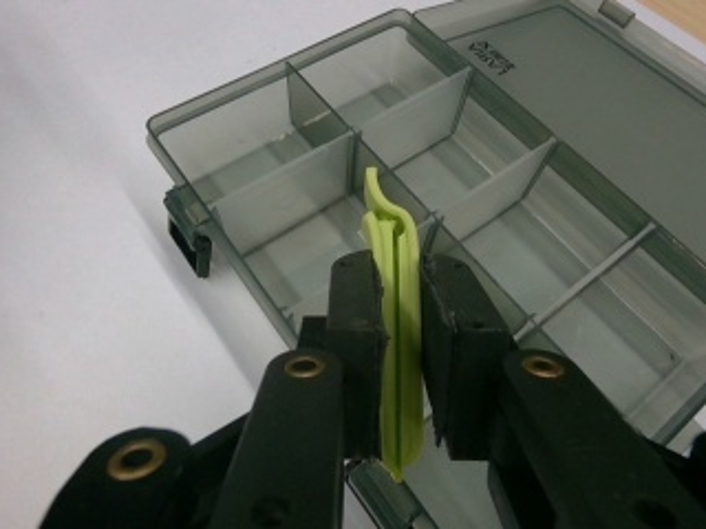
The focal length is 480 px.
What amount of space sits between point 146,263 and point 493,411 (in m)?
0.167

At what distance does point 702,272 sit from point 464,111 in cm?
11.9

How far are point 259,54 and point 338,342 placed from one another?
0.776 feet

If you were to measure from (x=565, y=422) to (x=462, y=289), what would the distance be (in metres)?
0.031

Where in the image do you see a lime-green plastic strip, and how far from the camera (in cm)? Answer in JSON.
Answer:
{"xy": [396, 320], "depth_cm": 9.2}

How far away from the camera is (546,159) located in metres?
0.193

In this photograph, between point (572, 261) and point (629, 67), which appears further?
point (629, 67)

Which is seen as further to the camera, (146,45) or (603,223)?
(146,45)

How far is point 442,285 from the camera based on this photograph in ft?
0.284

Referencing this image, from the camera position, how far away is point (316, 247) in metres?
0.207

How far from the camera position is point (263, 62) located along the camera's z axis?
10.32 inches

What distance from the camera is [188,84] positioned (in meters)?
0.252

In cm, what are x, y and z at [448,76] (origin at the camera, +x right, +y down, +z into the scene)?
(4.5, -8.7, 22.1)

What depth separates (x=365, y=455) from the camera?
7.8 cm

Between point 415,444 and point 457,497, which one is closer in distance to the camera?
point 415,444

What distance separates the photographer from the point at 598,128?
0.240 meters

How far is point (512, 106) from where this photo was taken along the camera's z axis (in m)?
0.202

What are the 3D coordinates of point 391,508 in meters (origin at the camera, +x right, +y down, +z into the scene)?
(0.011, 0.068, 0.132)
